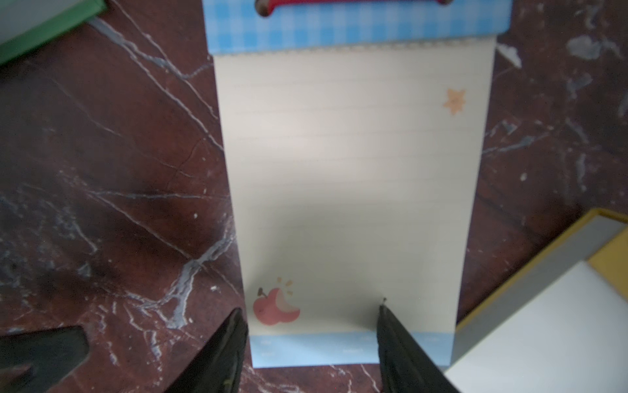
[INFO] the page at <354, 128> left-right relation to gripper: Right.
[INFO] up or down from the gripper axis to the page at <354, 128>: Up.
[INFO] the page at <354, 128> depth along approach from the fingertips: 0.017 m.
